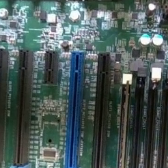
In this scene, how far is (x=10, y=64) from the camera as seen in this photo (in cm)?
22.1

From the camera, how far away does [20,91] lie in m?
0.209

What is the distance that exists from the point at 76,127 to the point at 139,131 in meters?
0.048

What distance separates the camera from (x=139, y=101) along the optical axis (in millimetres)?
202

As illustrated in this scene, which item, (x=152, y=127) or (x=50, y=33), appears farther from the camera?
(x=50, y=33)

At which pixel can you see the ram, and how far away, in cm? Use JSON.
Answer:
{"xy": [125, 125], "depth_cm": 20.2}

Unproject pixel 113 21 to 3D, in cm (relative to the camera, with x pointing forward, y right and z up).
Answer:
(21.2, 2.3, 4.8)

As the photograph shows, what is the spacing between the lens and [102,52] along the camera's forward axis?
0.692 feet

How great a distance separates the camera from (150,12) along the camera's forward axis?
20.1 centimetres

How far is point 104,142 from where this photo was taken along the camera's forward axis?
20.1 centimetres

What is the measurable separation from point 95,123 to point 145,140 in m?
0.040

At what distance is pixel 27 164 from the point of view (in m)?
0.209

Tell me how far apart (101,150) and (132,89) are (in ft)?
0.169

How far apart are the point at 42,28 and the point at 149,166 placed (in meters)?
0.135

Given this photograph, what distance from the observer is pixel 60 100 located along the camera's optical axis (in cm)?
21.3

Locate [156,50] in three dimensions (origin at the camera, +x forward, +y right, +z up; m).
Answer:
(0.206, 0.055, 0.026)
